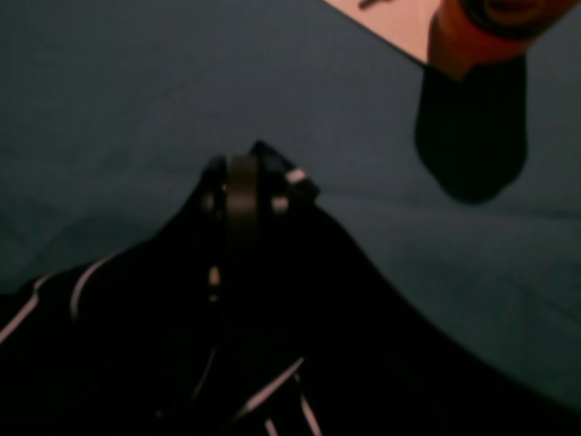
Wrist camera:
How far does the camera sit from the spot at (358, 77)?
a. 107 mm
b. 165 mm
c. 394 mm
d. 255 mm
d. 255 mm
Check whether the distance from the camera to the spot at (442, 236) is below 200 mm.
a. Yes
b. No
b. No
From the camera, how far is the spot at (185, 12)?
a. 252 mm
b. 546 mm
c. 1183 mm
d. 116 mm
a. 252 mm
Depth of the spot at (561, 295) from the viewer?
a. 486 mm
b. 118 mm
c. 240 mm
d. 58 mm
c. 240 mm
Measure the straight-line distance from the spot at (442, 236) to the spot at (185, 12).
a. 212 mm
b. 97 mm
a. 212 mm
